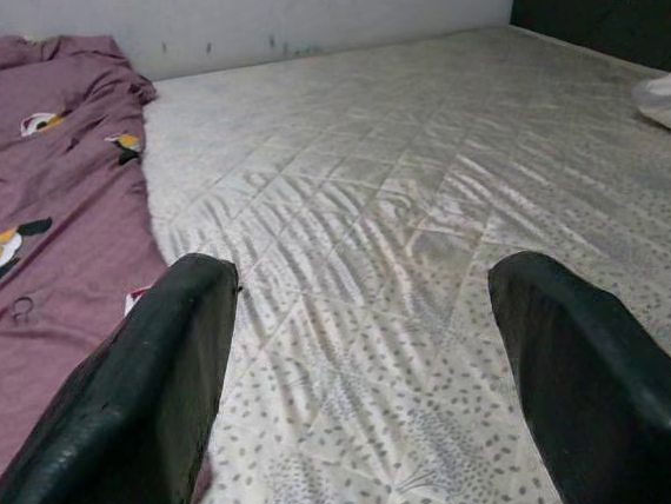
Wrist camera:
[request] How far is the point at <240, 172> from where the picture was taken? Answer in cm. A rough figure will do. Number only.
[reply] 88
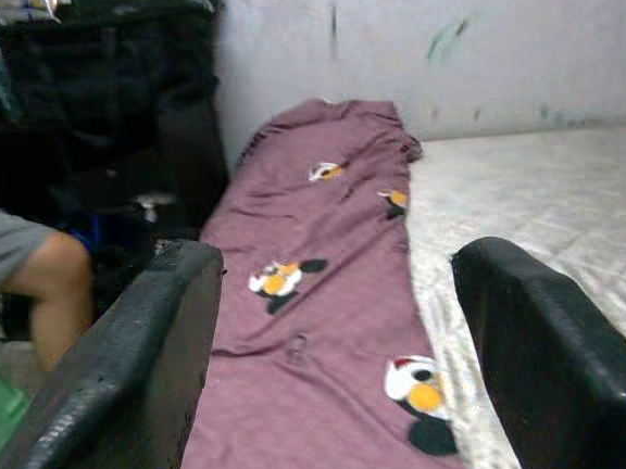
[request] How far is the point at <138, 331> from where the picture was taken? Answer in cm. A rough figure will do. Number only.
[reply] 6
